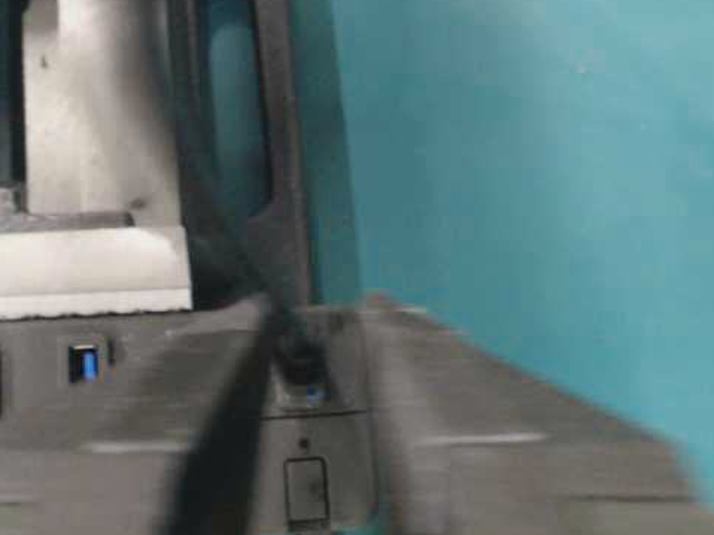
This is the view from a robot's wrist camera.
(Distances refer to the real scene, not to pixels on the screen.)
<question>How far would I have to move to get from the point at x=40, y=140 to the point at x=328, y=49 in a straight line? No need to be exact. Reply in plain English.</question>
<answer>The 3D distance between the point at x=40, y=140 and the point at x=328, y=49 comes to 9 centimeters.</answer>
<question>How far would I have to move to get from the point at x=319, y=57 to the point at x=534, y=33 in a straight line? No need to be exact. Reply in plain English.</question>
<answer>The 3D distance between the point at x=319, y=57 and the point at x=534, y=33 comes to 6 centimeters.</answer>
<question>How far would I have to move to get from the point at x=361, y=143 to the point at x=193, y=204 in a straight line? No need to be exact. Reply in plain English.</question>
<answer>The 3D distance between the point at x=361, y=143 and the point at x=193, y=204 comes to 6 centimeters.</answer>
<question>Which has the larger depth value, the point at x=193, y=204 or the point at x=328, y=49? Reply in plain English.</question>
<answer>Depth comparison of the point at x=193, y=204 and the point at x=328, y=49: the farther is the point at x=328, y=49.</answer>
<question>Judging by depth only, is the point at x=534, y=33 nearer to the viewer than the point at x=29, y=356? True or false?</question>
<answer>False.</answer>
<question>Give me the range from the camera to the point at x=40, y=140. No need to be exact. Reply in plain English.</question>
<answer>The range from the camera to the point at x=40, y=140 is 22 centimeters.</answer>
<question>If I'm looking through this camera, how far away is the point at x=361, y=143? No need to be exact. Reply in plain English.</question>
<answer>The depth of the point at x=361, y=143 is 27 centimeters.</answer>
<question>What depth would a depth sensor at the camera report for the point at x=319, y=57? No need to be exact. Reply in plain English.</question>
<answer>The estimated depth of the point at x=319, y=57 from the camera is 27 centimeters.</answer>
